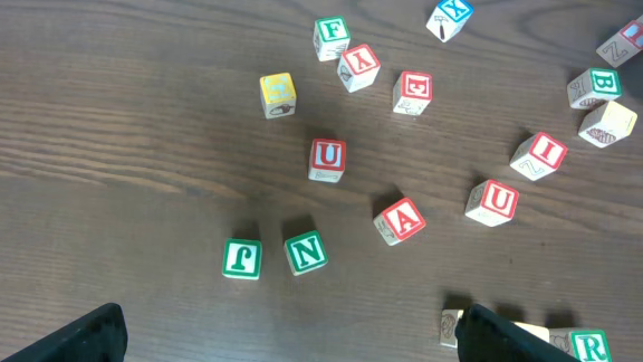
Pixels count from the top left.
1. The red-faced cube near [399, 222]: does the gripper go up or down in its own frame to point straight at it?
down
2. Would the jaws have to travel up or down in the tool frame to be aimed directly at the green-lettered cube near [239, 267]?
down
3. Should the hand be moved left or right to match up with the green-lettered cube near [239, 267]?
left
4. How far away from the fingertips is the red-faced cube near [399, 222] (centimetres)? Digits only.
24.1
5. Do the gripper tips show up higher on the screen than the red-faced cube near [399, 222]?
no
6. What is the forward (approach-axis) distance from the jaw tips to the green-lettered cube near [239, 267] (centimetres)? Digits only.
17.1
